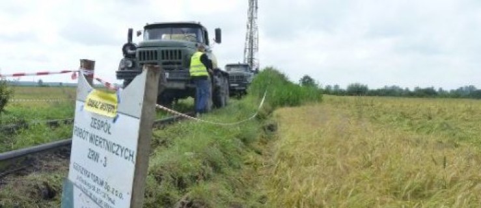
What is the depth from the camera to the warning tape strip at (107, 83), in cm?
322.9
